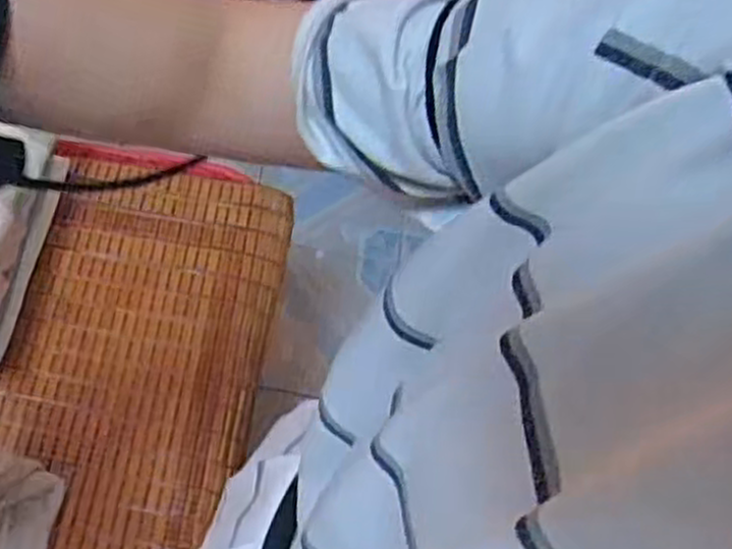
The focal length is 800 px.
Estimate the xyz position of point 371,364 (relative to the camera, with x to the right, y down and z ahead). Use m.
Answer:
(-0.001, 0.039, 0.361)

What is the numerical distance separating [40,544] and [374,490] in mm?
605

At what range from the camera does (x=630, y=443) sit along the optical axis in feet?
0.73

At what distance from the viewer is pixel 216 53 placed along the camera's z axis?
0.33 metres

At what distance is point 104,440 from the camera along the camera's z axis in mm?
858

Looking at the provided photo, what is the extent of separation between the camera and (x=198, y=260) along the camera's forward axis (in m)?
0.99

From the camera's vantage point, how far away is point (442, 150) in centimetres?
30.6

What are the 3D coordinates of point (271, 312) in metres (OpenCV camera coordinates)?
(-0.124, 0.046, 0.996)

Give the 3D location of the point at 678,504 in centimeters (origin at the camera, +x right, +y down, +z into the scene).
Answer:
(7.0, 5.3, 21.0)

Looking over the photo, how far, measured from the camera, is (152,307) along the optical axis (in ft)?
3.17

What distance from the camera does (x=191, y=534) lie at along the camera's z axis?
0.83 meters

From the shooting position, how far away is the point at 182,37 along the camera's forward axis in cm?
32.3

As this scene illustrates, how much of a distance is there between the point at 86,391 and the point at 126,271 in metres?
0.16

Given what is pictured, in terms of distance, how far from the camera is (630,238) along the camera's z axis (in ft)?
0.79
